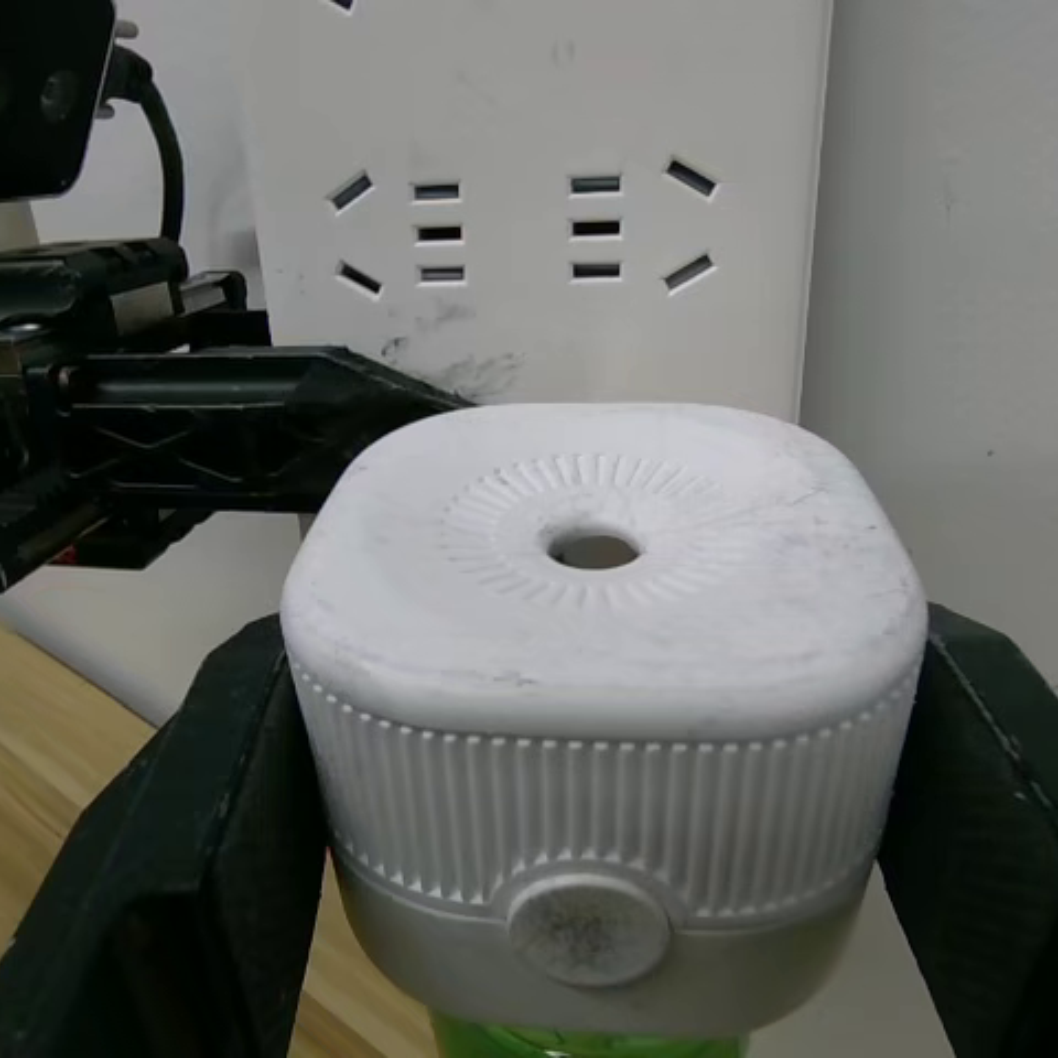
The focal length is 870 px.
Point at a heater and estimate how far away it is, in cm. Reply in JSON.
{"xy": [600, 682], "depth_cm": 6.3}
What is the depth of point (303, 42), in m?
0.12
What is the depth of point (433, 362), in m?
0.14
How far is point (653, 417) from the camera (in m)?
0.10
